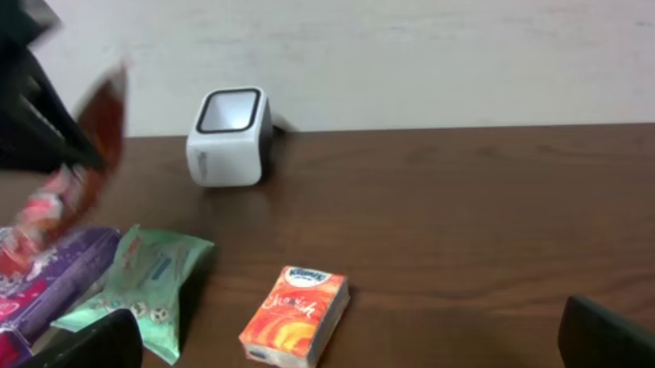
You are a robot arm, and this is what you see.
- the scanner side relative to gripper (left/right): left
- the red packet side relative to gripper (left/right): left
